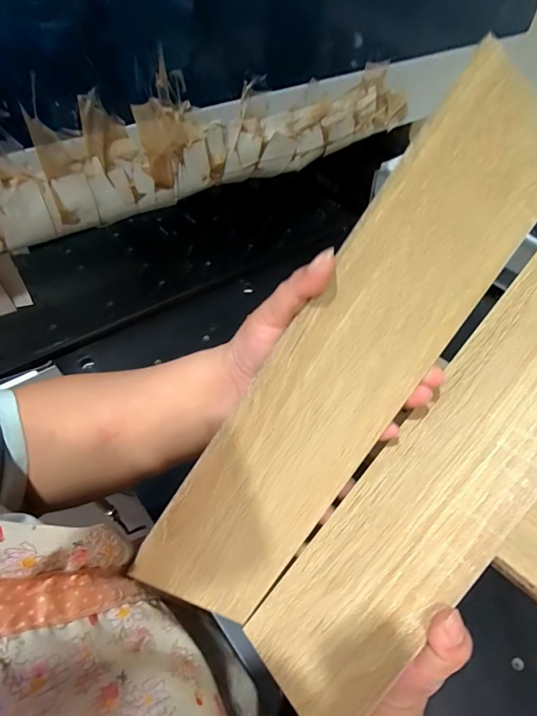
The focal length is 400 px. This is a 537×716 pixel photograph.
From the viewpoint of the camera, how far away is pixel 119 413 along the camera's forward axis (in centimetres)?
27.3

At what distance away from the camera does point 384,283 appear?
24.6 cm

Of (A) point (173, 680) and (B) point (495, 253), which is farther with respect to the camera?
(B) point (495, 253)

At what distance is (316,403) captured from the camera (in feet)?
0.826

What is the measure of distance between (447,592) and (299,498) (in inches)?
4.02

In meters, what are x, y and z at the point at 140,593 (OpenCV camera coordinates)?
(-0.082, 0.153, 0.247)

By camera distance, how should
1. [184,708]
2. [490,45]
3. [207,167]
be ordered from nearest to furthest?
[184,708]
[490,45]
[207,167]

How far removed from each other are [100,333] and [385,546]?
487 mm

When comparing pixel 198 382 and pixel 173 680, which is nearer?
pixel 173 680

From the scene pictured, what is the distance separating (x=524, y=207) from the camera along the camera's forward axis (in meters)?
0.248

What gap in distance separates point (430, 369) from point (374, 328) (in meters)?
0.047

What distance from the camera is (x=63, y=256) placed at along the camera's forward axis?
70.6cm

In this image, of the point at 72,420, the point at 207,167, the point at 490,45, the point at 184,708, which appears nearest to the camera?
the point at 184,708

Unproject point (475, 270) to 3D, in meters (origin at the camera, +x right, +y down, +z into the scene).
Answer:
(0.127, -0.051, 0.251)

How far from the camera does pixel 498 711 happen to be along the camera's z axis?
0.956ft

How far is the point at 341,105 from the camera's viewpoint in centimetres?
56.3

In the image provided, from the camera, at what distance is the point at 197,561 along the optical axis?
0.253 metres

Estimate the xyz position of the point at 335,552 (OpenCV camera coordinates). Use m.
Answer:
(0.046, 0.133, 0.259)

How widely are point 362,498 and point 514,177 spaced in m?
0.217

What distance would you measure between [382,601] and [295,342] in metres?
0.166

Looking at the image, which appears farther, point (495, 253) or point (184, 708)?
point (495, 253)

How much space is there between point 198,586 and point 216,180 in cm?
45.5

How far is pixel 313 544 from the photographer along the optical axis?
27.0cm
